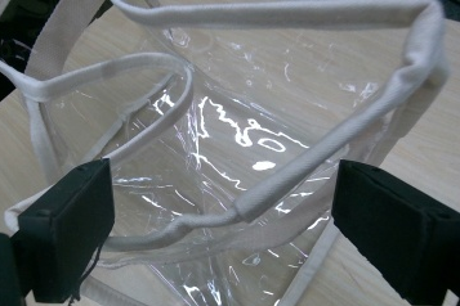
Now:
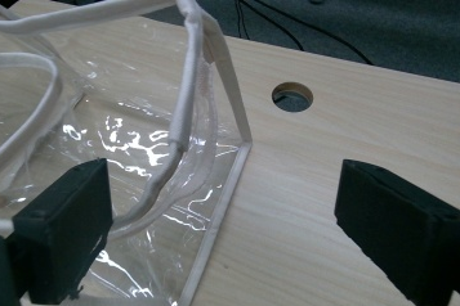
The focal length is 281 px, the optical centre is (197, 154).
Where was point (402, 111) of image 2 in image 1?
out of view
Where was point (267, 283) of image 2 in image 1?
out of view
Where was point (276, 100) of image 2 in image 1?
out of view
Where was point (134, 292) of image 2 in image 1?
out of view
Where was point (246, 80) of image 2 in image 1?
out of view
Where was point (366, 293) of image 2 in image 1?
out of view
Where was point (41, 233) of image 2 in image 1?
on the gripper
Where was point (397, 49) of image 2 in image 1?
out of view
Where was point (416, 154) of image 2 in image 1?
out of view
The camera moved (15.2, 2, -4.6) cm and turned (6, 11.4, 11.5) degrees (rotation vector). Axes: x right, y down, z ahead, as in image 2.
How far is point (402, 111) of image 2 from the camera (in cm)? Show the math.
Same point in image 1: out of view, so can't triangulate
Estimated depth ≈ 31.6 cm
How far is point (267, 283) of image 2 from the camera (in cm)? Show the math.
Same point in image 1: out of view, so can't triangulate
Estimated depth ≈ 24.3 cm
